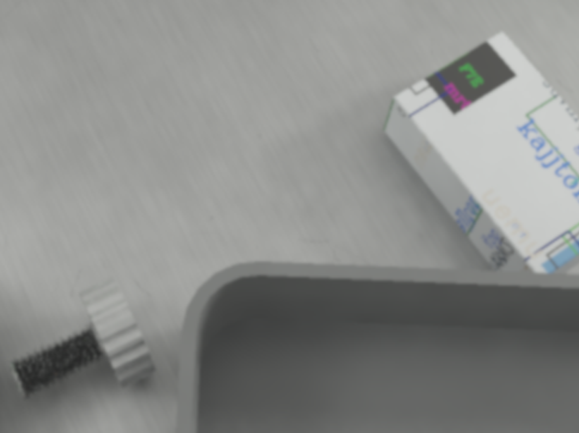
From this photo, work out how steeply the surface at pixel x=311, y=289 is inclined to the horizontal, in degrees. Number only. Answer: 90
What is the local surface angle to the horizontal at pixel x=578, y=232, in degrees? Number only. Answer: 0
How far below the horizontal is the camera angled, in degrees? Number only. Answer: 69
